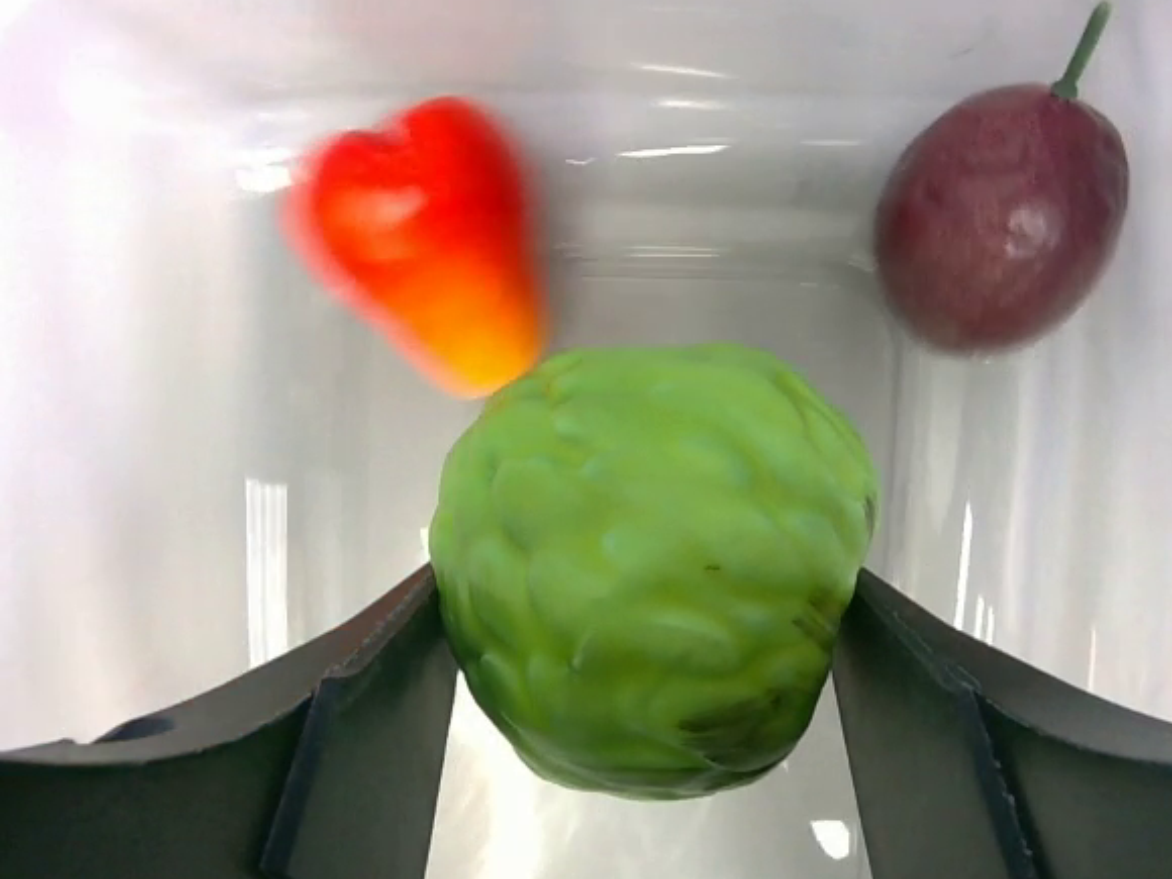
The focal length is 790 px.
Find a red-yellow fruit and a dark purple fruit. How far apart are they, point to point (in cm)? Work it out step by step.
Red-yellow fruit: pixel (425, 239), depth ≈ 19.7 cm
Dark purple fruit: pixel (1001, 217), depth ≈ 17.9 cm
Offset in the image plane ≈ 13.6 cm
Depth offset = 19.7 − 17.9 = 1.8 cm
Straight-line distance = √(offset in the image plane² + depth offset²) = √(13.6² + 1.8²) = 13.7 cm
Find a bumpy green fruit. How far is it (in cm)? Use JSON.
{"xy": [651, 560], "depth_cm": 10.3}
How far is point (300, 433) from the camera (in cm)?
26.4
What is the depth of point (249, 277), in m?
0.26
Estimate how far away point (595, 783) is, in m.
0.12
